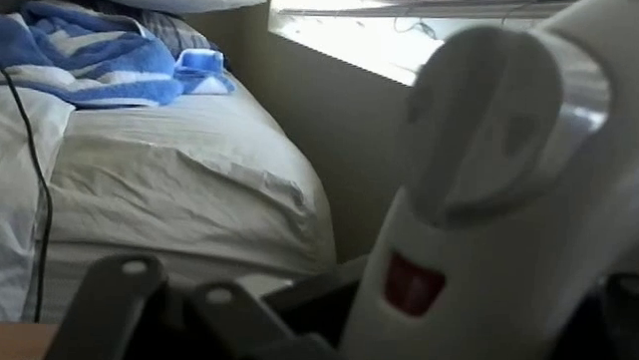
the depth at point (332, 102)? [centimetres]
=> 121cm, roughly.
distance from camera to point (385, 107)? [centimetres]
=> Close to 97cm.
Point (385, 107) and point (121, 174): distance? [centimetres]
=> Just about 39cm.
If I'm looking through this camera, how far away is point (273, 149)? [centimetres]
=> Estimated at 85cm.
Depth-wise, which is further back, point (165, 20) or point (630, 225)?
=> Point (165, 20) is further away.
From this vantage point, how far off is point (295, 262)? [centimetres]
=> 74cm from the camera.
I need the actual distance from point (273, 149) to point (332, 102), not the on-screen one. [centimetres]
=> approx 38cm
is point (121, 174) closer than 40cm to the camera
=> no
